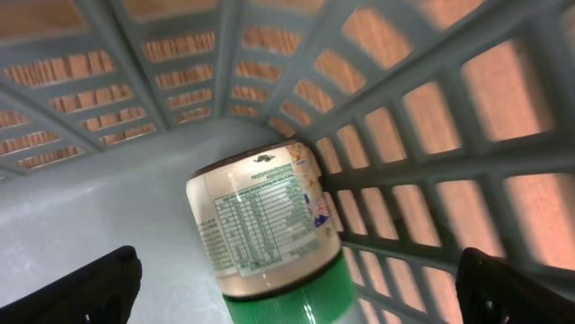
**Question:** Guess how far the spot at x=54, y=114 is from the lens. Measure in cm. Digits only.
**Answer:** 11.1

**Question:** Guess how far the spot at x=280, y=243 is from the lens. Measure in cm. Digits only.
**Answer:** 13.0

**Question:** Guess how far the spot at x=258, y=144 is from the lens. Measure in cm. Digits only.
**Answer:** 19.1

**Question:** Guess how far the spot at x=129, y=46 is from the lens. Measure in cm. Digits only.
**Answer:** 9.1

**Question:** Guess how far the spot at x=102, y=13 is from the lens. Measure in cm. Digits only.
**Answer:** 7.5

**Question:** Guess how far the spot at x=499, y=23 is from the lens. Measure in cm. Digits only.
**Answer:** 6.6

